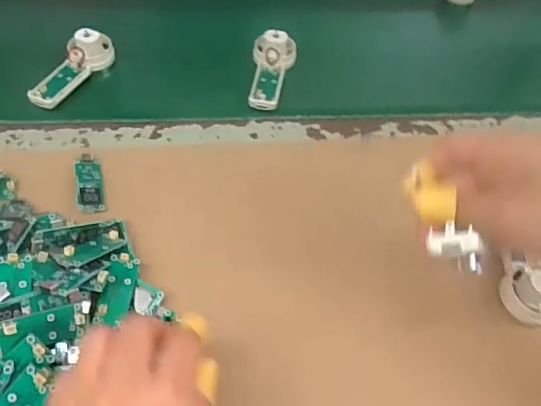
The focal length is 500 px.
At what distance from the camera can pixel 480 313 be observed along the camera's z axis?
1.123ft

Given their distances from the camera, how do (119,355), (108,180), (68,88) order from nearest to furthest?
(119,355)
(108,180)
(68,88)

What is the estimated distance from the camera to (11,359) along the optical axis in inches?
10.23

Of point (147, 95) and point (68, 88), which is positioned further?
point (147, 95)

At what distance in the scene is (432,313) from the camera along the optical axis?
1.139 feet

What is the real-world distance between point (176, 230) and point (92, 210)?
0.061 meters

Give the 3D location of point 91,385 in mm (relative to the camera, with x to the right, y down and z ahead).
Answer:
(-77, 78, 215)

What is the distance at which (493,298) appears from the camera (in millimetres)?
342

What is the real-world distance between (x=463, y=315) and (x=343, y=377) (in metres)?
0.092

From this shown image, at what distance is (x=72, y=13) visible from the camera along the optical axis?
2.198ft

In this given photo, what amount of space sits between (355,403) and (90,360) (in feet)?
0.625

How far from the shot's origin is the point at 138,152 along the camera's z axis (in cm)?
40.2

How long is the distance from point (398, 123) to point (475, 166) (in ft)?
0.596

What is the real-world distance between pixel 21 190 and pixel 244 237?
0.553ft

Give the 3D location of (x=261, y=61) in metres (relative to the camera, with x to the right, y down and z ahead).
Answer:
(-0.009, -0.132, 0.471)

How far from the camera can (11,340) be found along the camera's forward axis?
0.859 feet

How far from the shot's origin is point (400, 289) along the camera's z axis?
35.3 cm

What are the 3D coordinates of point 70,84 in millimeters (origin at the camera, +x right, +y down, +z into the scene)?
(-176, -104, 445)

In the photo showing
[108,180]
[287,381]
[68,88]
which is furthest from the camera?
[68,88]

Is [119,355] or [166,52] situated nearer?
[119,355]

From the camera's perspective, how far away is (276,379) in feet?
1.137

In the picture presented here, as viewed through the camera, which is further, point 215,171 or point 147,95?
point 147,95

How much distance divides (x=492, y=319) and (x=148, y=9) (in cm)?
60.0
